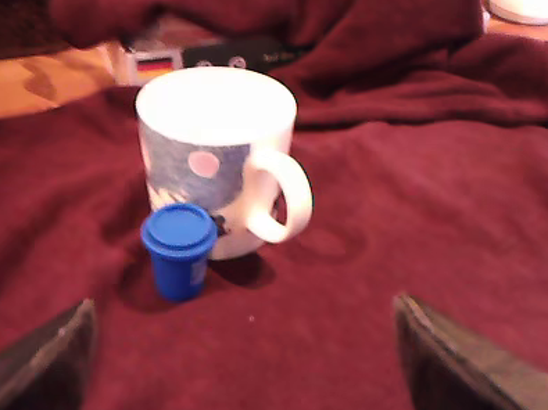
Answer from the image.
**From the point at <448, 251>, how far is the point at <450, 353>? (Unit: cm) Tell me briefly.**
About 26.8 cm.

**Please tell me the depth of the point at <57, 136> as seen from the camera. (Unit: cm) Tell me briefly.**
Approximately 42.3 cm.

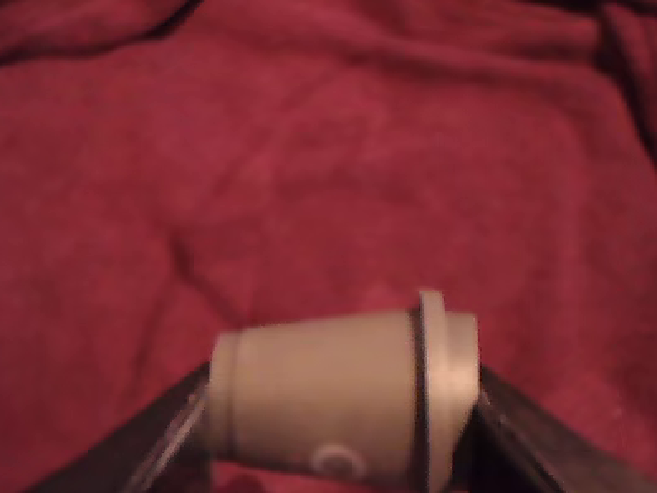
**From the point at <305, 108>, how far is the point at <45, 308>? (Unit: cm) Tell me briefly.**
About 11.8 cm.

**Please tell me the depth of the point at <45, 308> as seen from the camera. (Unit: cm) Tell me briefly.**
Approximately 23.9 cm.

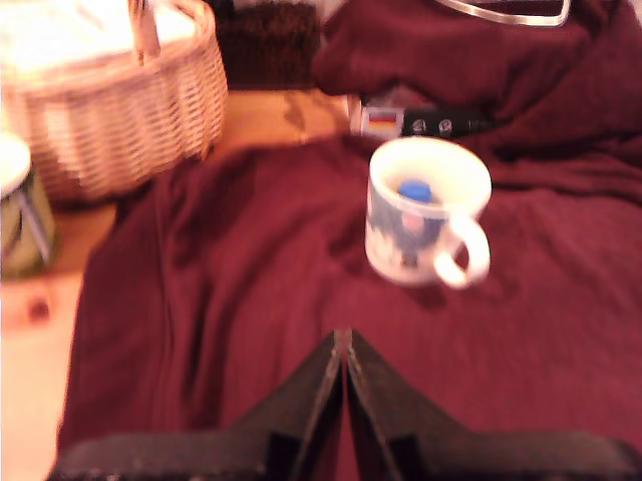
**From the point at <353, 359>, how far is the point at <624, 74>? (Unit: cm) Tell me briefly.**
About 42.1 cm.

**Please tell me the depth of the point at <624, 74> as seen from the camera. (Unit: cm) Tell me briefly.**
Approximately 39.4 cm.

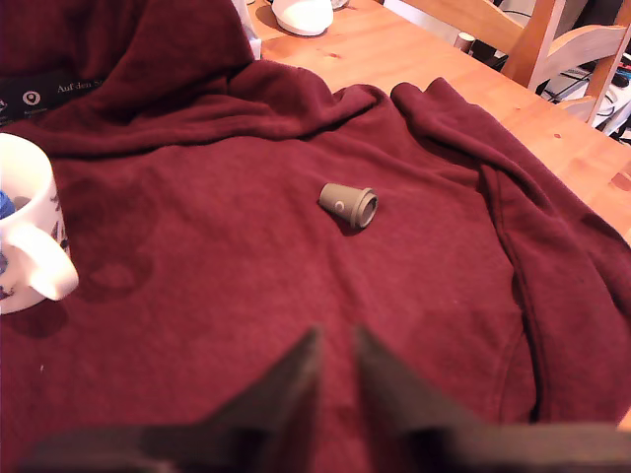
**From the point at <553, 407>, how far is the point at <292, 57>? (Unit: cm) Tell me briefly.**
About 47.1 cm.

**Please tell me the depth of the point at <173, 315> as seen from the camera. (Unit: cm) Tell me briefly.**
Approximately 29.5 cm.

